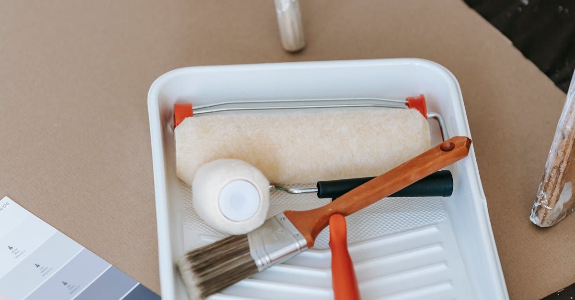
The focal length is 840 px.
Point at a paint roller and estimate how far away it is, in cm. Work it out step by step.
Position in the image: (302, 136)
Opposite edges: (176, 138), (429, 134)
Size in pixels = √((429 − 176)² + (138 − 134)²) = 253 px
Actual size ≈ 22.9 cm
Depth = focal length × actual size ÷ size in pixels = 840 × 22.9 ÷ 253 = 76.0 cm
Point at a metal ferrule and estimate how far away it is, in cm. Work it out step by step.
Position in the image: (275, 242)
Opposite edges: (251, 254), (298, 231)
Size in pixels = √((298 − 251)² + (254 − 231)²) = 52 px
Actual size ≈ 4.3 cm
Depth = focal length × actual size ÷ size in pixels = 840 × 4.3 ÷ 52 = 69.5 cm
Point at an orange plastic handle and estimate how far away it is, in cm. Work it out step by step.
Position in the image: (341, 261)
Opposite edges: (335, 214), (347, 299)
Size in pixels = √((347 − 335)² + (299 − 214)²) = 86 px
Actual size ≈ 6.9 cm
Depth = focal length × actual size ÷ size in pixels = 840 × 6.9 ÷ 86 = 67.4 cm
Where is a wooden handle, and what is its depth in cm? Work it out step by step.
Position in the image: (380, 186)
Opposite edges: (297, 227), (469, 141)
Size in pixels = √((469 − 297)² + (227 − 141)²) = 192 px
Actual size ≈ 16.3 cm
Depth = focal length × actual size ÷ size in pixels = 840 × 16.3 ÷ 192 = 71.3 cm
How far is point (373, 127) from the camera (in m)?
0.77
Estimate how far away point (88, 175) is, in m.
0.82
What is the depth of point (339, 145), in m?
0.76
